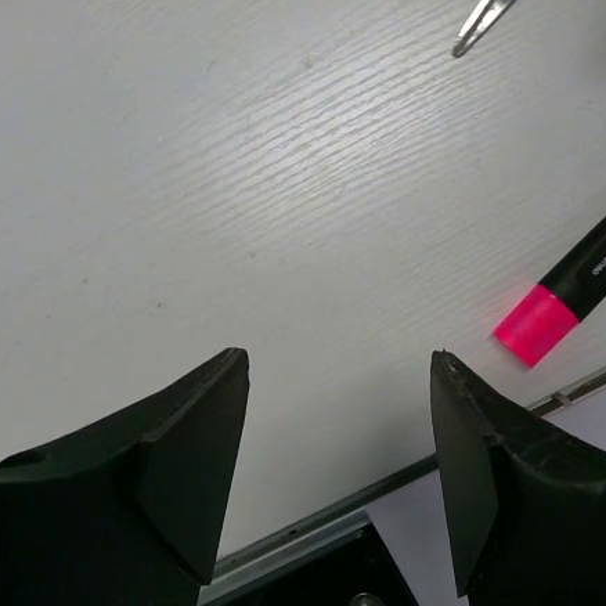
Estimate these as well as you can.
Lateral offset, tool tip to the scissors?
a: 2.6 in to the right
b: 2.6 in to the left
a
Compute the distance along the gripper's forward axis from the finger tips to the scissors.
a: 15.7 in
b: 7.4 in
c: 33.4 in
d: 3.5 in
b
